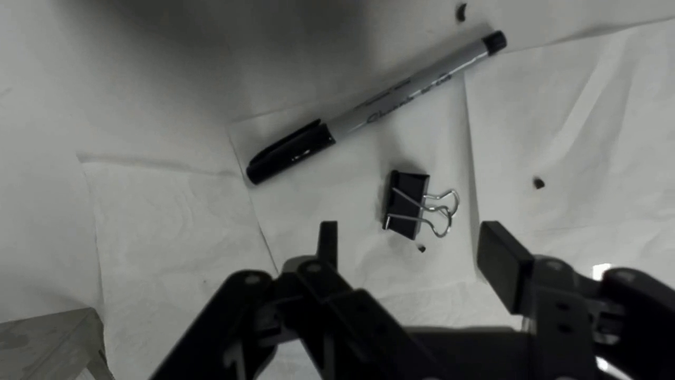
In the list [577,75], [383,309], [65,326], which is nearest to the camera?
[383,309]

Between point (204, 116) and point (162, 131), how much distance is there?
2.5cm

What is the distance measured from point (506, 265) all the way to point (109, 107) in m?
0.20

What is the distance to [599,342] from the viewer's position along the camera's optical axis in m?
0.12

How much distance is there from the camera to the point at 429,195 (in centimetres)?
21.1

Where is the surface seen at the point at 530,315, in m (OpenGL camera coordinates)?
(0.050, -0.033, -0.102)

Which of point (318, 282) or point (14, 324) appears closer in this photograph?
point (318, 282)

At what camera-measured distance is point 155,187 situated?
8.54 inches

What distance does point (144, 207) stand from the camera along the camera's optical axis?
22.2 centimetres

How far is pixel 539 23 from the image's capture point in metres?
0.18

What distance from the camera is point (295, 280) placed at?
0.12 m

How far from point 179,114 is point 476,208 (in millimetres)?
167

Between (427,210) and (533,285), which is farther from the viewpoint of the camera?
(427,210)

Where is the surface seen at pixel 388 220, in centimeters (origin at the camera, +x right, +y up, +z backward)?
(2.7, -1.6, -21.2)

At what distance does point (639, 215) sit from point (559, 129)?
0.07 meters

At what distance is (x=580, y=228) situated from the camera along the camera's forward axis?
214 mm

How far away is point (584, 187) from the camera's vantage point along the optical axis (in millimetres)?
206

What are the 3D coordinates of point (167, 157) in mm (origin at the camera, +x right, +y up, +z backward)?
(-93, 19, -210)

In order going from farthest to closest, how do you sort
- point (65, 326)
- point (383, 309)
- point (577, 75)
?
1. point (65, 326)
2. point (577, 75)
3. point (383, 309)

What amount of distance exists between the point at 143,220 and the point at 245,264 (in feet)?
0.21

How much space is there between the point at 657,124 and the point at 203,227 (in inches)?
9.68

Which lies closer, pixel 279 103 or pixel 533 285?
pixel 533 285

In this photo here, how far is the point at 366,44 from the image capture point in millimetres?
185
